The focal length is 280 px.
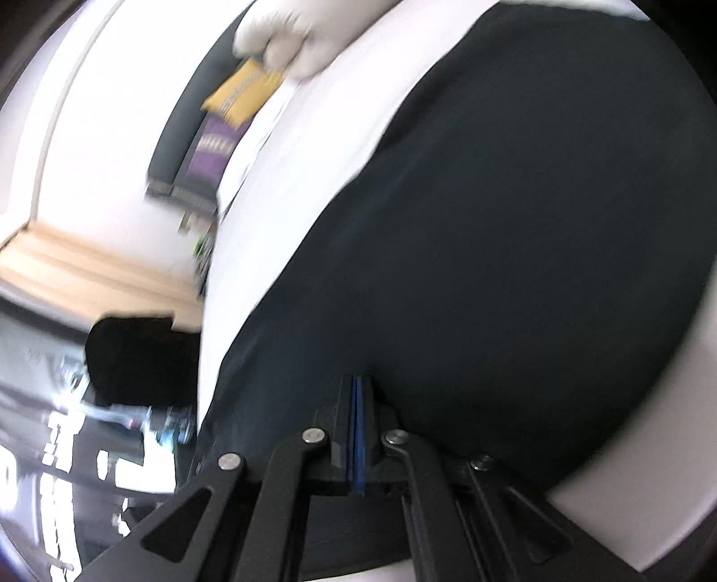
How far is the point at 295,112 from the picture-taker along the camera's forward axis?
745 mm

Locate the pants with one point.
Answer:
(515, 246)

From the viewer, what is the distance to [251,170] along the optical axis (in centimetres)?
103.2

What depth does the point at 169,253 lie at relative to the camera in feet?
6.309

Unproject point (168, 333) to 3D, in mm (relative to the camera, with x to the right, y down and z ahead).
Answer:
(-1076, 128, 1310)

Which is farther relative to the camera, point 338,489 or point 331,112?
point 331,112

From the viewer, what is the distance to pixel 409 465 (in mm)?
66

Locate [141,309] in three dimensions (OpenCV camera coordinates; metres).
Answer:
(-1.463, -0.011, 1.456)

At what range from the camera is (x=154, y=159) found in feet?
4.452

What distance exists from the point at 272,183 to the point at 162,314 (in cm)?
128.3

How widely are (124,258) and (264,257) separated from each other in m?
2.229

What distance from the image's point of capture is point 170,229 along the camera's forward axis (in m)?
1.821

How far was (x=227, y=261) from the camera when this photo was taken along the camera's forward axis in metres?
0.688

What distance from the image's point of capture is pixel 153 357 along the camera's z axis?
1.191 meters

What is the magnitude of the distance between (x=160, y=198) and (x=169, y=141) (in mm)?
454

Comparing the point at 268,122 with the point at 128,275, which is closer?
the point at 268,122
